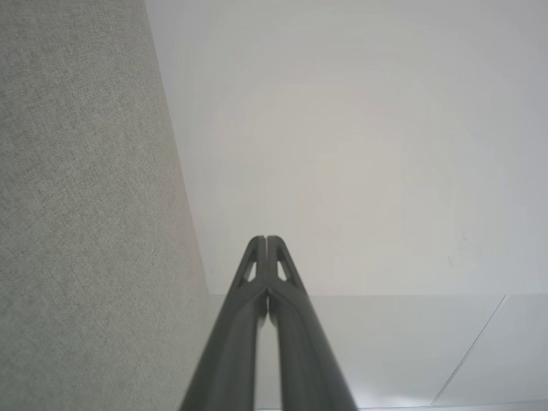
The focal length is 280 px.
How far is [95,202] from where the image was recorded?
0.199 m

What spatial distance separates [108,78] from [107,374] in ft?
0.758

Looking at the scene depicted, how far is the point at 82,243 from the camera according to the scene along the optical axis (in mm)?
185

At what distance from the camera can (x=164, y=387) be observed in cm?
29.8

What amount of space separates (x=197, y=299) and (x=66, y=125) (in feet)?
1.073

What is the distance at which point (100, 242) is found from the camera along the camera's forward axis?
203 mm

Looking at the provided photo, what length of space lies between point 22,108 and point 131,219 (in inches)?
4.80

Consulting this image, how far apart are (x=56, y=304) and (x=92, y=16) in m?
0.207

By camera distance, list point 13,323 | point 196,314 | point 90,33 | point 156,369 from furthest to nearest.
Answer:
point 196,314 → point 156,369 → point 90,33 → point 13,323

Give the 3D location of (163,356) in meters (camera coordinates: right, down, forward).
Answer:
(-0.119, 0.163, 0.301)

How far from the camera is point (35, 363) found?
149mm

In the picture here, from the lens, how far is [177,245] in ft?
1.142

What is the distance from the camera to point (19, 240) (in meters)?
0.141

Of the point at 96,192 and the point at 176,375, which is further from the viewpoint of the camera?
the point at 176,375

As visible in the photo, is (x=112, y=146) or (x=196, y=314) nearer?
(x=112, y=146)

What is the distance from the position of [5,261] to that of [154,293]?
160mm

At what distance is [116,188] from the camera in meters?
0.226

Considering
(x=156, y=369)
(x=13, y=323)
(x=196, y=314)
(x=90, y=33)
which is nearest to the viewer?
(x=13, y=323)

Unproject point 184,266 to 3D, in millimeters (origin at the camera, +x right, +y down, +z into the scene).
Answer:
(-120, 82, 373)

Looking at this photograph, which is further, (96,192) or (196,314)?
(196,314)

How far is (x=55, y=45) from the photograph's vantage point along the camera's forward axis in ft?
0.536

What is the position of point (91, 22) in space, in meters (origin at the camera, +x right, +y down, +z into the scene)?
(-0.138, -0.138, 0.199)

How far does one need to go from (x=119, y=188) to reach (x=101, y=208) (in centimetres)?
2.9
